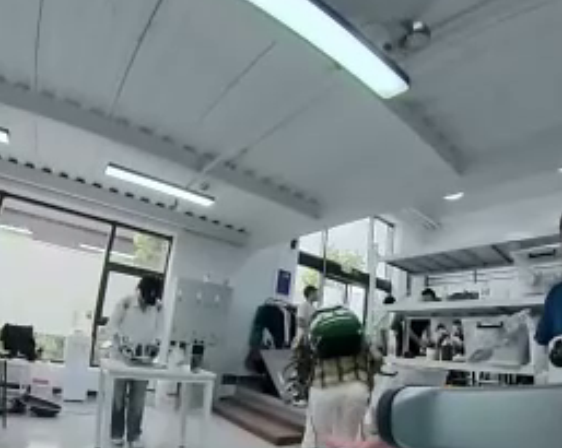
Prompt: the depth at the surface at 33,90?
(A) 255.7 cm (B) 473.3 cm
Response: (A)

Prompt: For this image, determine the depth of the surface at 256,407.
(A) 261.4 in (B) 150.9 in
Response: (B)

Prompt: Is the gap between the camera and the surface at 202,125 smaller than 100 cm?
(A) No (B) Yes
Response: (A)

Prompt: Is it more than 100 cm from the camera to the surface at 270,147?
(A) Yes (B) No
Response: (A)

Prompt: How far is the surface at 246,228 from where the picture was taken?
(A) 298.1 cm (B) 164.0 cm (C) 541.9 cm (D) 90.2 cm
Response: (C)

